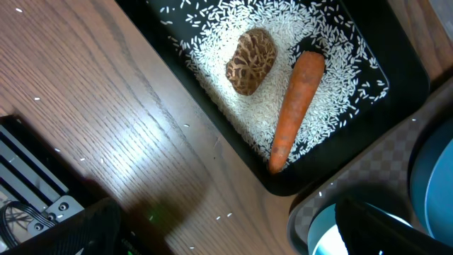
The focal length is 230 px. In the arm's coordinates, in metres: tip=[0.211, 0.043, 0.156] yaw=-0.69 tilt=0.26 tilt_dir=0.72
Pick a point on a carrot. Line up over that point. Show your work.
Carrot: at (308, 67)
Spot straight below the gripper: (221, 131)
Offset right in the image ≈ 0.081 m
Offset up in the image ≈ 0.065 m
Image right, in the arm's axes = (cos(yaw), sin(yaw)) = (cos(-0.69), sin(-0.69)) = (0.771, -0.637)
Image up, in the arm's axes = (-sin(yaw), cos(yaw)) = (0.637, 0.771)
Move = offset right * image right + offset up * image up = 0.081 * (0.771, -0.637) + 0.065 * (0.637, 0.771) = (0.104, -0.001) m
New position = tip + move = (0.211, 0.043) + (0.104, -0.001) = (0.315, 0.042) m
Distance to move = sqrt(0.104^2 + (-0.001)^2) = 0.104 m
Lined up before the move (within 0.02 m)? 0.104 >= 0.02, so no
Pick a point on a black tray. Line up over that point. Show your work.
Black tray: at (370, 13)
Spot straight below the gripper: (221, 131)
Offset right in the image ≈ 0.138 m
Offset up in the image ≈ 0.115 m
Image right, in the arm's axes = (cos(yaw), sin(yaw)) = (cos(-0.69), sin(-0.69)) = (0.771, -0.637)
Image up, in the arm's axes = (-sin(yaw), cos(yaw)) = (0.637, 0.771)
Move = offset right * image right + offset up * image up = 0.138 * (0.771, -0.637) + 0.115 * (0.637, 0.771) = (0.180, 0.001) m
New position = tip + move = (0.211, 0.043) + (0.180, 0.001) = (0.391, 0.044) m
Distance to move = sqrt(0.180^2 + 0.001^2) = 0.180 m
Lined up before the move (within 0.02 m)? 0.180 >= 0.02, so no
